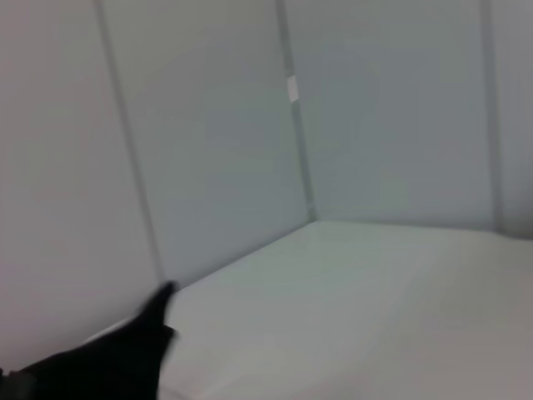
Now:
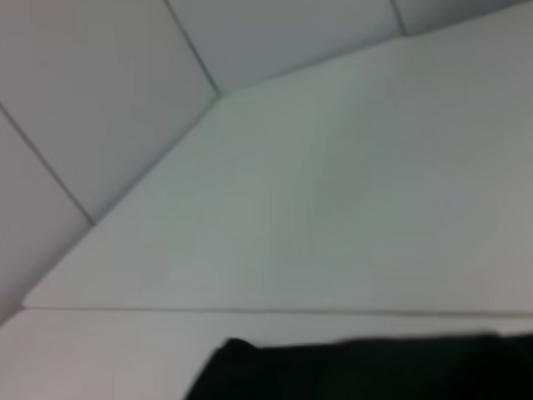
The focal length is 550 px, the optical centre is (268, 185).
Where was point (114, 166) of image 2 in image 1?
[202, 248]
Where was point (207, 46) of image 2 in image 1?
[318, 174]
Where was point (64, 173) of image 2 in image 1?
[160, 240]
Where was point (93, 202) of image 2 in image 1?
[172, 274]
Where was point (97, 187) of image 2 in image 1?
[182, 262]
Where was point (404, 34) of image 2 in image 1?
[500, 229]
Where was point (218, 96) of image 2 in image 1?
[312, 218]
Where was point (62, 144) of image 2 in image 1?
[169, 216]
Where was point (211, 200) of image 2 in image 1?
[276, 314]
